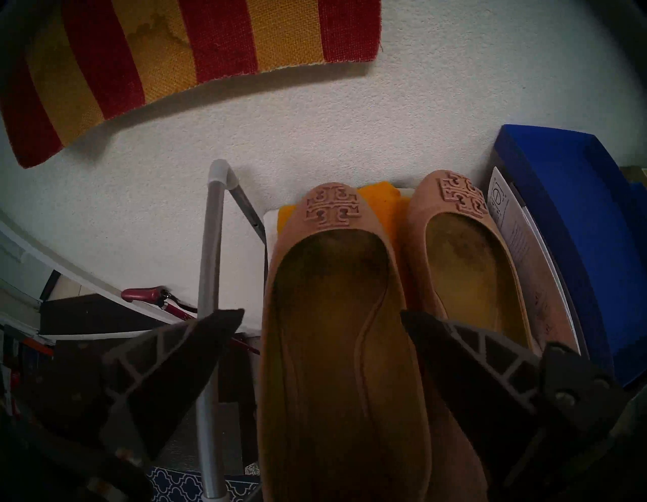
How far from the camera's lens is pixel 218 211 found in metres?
0.19

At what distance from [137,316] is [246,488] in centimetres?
81.7

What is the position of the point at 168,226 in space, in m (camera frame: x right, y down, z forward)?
(-0.226, -0.035, 0.345)

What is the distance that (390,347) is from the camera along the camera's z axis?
0.467 feet

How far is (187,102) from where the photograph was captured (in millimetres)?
202

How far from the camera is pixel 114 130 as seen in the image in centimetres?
20.7

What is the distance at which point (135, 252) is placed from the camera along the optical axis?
390 mm

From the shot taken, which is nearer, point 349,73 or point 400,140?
point 349,73

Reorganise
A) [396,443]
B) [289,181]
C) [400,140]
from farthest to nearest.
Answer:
[289,181]
[400,140]
[396,443]

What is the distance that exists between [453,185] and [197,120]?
0.24 m

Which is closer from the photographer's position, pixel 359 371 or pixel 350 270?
pixel 359 371

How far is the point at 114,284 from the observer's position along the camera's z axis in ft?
1.57

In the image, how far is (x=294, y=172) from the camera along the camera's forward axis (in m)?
0.29

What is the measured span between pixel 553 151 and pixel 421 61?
0.757ft

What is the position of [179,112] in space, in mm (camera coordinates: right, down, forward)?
(-133, -129, 209)

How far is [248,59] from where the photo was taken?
0.536ft

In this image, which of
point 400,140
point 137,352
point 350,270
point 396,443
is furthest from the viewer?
point 400,140

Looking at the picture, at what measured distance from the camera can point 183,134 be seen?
229mm

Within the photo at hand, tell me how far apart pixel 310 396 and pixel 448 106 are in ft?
0.96

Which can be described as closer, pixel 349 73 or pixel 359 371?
pixel 359 371

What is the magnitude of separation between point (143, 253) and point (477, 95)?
0.53 metres

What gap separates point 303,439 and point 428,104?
303mm

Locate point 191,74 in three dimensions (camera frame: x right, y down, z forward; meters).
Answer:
(-0.100, -0.134, 0.165)
